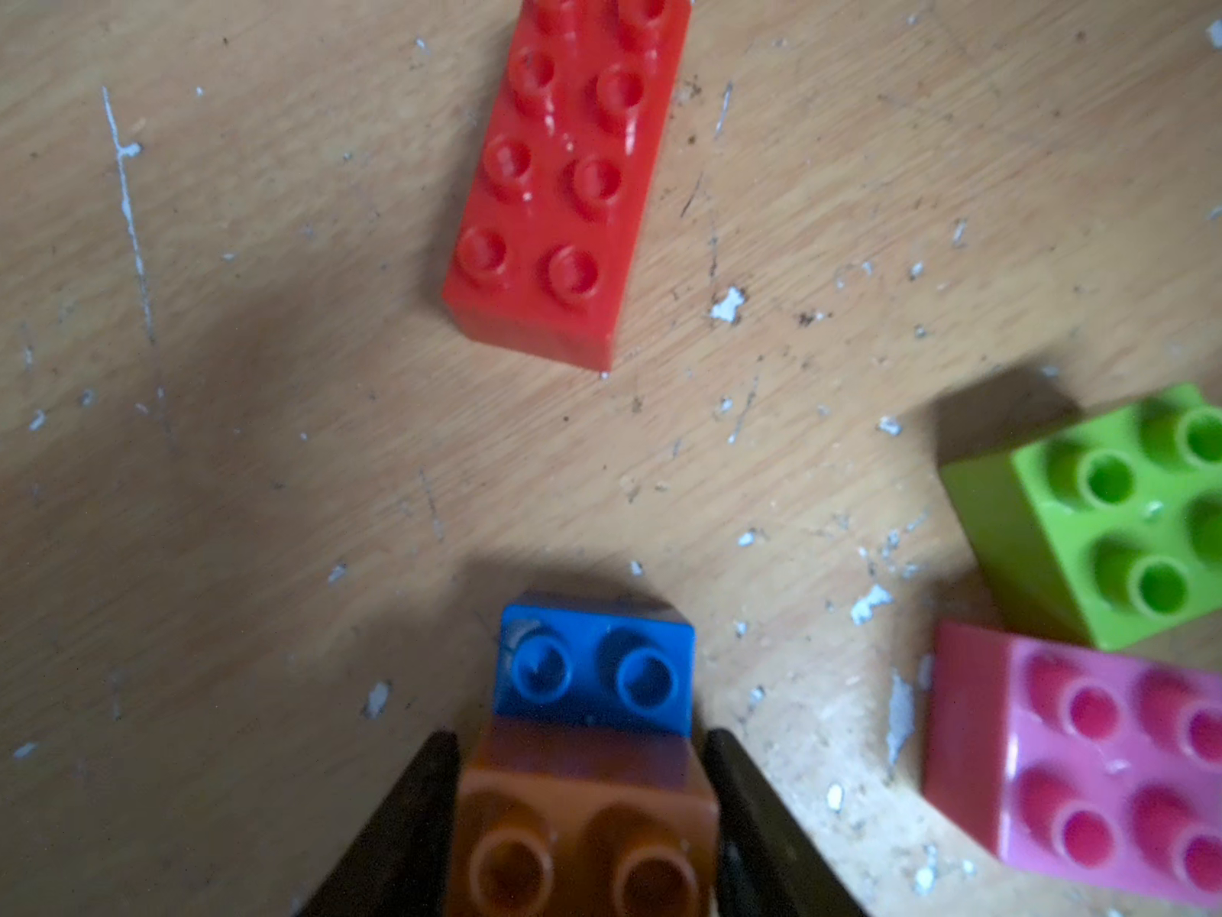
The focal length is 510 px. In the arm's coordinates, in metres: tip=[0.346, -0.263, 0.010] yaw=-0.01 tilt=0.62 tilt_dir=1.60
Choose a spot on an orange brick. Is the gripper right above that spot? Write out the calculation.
Orange brick: pixel (583, 834)
Going straight down, the gripper lands at: (568, 754)
Offset right in the picture ≈ 0.003 m
Offset up in the picture ≈ 0.001 m
Picture right, in the arm's axes = (cos(yaw), sin(yaw)) = (cos(-0.01), sin(-0.01)) = (1.000, -0.010)
Picture up, in the arm's axes = (-sin(yaw), cos(yaw)) = (0.010, 1.000)
Move = offset right × picture right + offset up × picture up = 0.003 × (1.000, -0.010) + 0.001 × (0.010, 1.000) = (0.003, 0.001) m
New position = tip + move = (0.346, -0.263) + (0.003, 0.001) = (0.349, -0.262) m
Distance to move = √(0.003² + 0.001²) = 0.003 m
Lined up (within 0.02 m)? 0.003 < 0.02, so yes
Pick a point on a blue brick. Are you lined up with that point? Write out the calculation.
Blue brick: pixel (596, 676)
Going straight down, the gripper lands at: (568, 754)
Offset right in the picture ≈ 0.005 m
Offset up in the picture ≈ 0.016 m
Picture right, in the arm's axes = (cos(yaw), sin(yaw)) = (cos(-0.01), sin(-0.01)) = (1.000, -0.010)
Picture up, in the arm's axes = (-sin(yaw), cos(yaw)) = (0.010, 1.000)
Move = offset right × picture right + offset up × picture up = 0.005 × (1.000, -0.010) + 0.016 × (0.010, 1.000) = (0.005, 0.016) m
New position = tip + move = (0.346, -0.263) + (0.005, 0.016) = (0.351, -0.247) m
Distance to move = √(0.005² + 0.016²) = 0.017 m
Lined up (within 0.02 m)? 0.017 < 0.02, so yes
